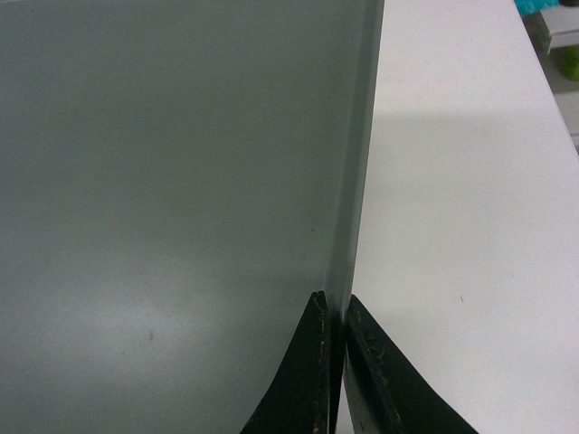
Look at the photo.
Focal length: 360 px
Q1. Guess how far the surface at (272, 140) is from the lens. (Unit: inches) Digits only.
A1. 5.2

Q2. Guess how far the surface at (470, 354) is from the lens. (Unit: inches) Digits only.
A2. 8.4

Q3. Guess how far the surface at (321, 61) is from the lens. (Unit: inches) Digits only.
A3. 5.5

Q4. Guess how far the surface at (368, 29) is from the lens. (Unit: inches) Digits only.
A4. 5.6

Q5. Guess how far the surface at (490, 224) is from the lens. (Unit: inches) Digits only.
A5. 9.8

Q6. Guess how far the surface at (447, 101) is from the lens. (Unit: inches) Digits only.
A6. 12.3

Q7. The surface at (345, 329): more than 2 in from the lens or not? (yes/no)
A7. Yes.

